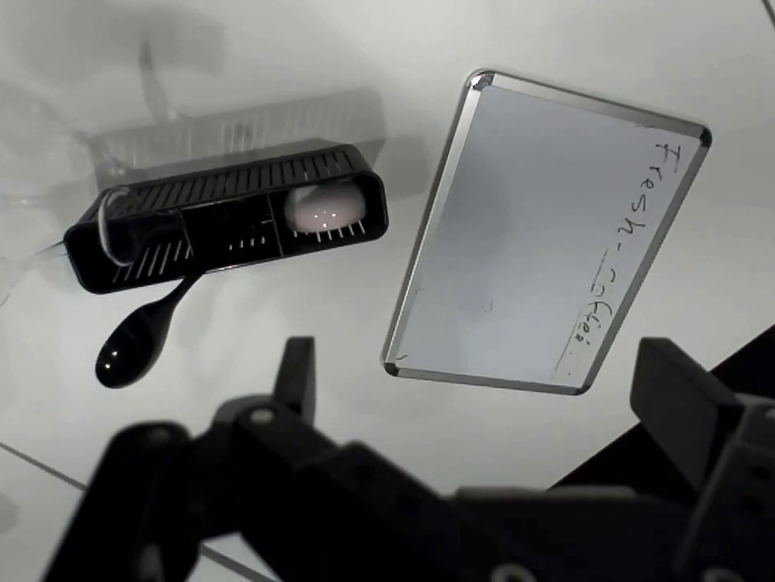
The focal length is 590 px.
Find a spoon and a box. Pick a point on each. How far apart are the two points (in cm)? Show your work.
Spoon: at (132, 343), depth ≈ 43.3 cm
Box: at (243, 179), depth ≈ 52.3 cm
Offset across the image ≈ 15.1 cm
Depth offset = 52.3 - 43.3 = 9.0 cm
Distance = √(offset across the image² + depth offset²) = √(15.1² + 9.0²) = 17.6 cm
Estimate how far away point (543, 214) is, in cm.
66.2
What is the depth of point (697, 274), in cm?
73.8
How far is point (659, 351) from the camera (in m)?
0.15
